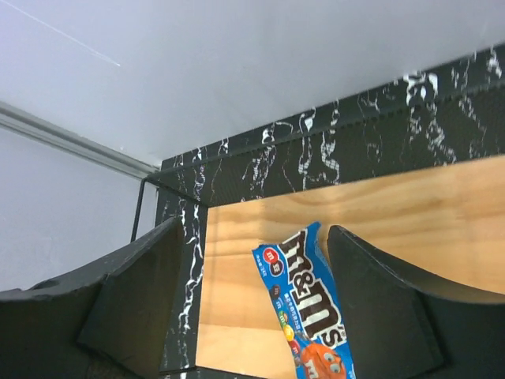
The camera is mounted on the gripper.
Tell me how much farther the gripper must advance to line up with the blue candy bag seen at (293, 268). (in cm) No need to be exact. Along the gripper's pointing direction, the blue candy bag seen at (293, 268) lies ahead of the fingertips by 2 cm.
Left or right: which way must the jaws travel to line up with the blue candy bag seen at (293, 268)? The lateral correction needed for the blue candy bag seen at (293, 268) is to the right.
